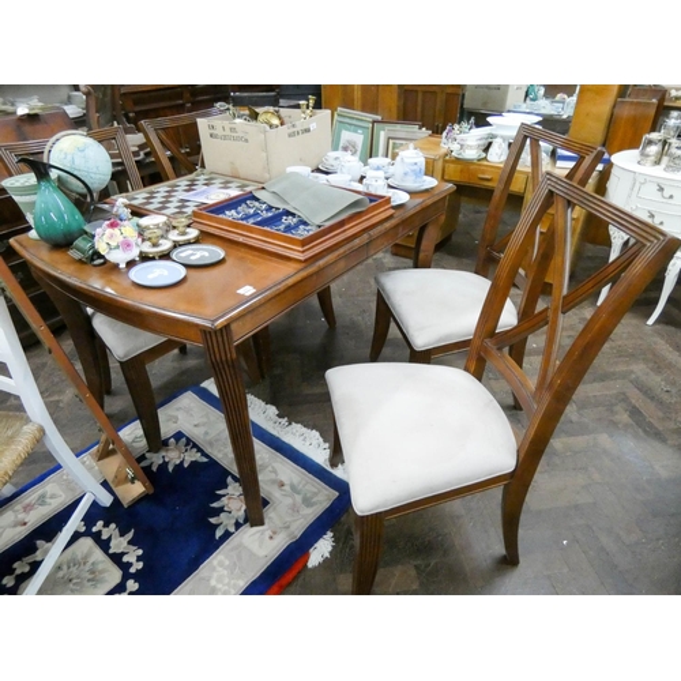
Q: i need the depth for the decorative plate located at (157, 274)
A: 1.42 meters
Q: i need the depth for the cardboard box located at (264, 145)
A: 1.87 meters
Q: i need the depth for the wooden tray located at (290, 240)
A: 1.48 meters
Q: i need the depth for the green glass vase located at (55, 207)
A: 1.50 meters
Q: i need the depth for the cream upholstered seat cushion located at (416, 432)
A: 1.38 meters
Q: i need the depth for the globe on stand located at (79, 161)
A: 1.66 meters
